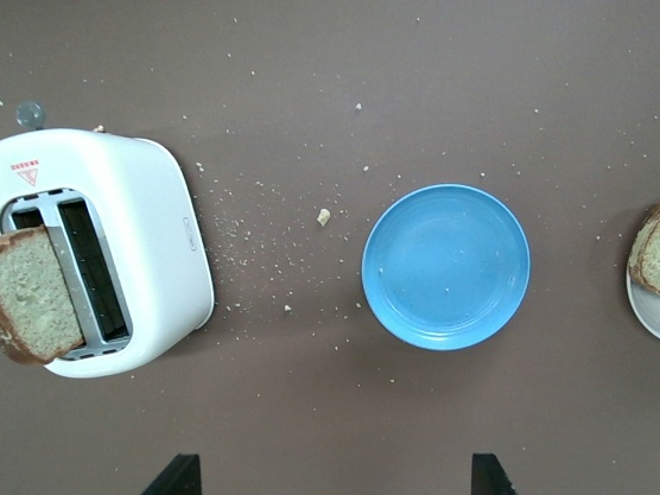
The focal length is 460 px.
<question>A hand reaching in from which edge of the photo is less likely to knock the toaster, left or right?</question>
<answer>right</answer>
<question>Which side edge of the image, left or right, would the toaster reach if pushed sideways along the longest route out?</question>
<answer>right</answer>
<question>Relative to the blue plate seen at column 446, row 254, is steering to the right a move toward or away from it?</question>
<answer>toward</answer>
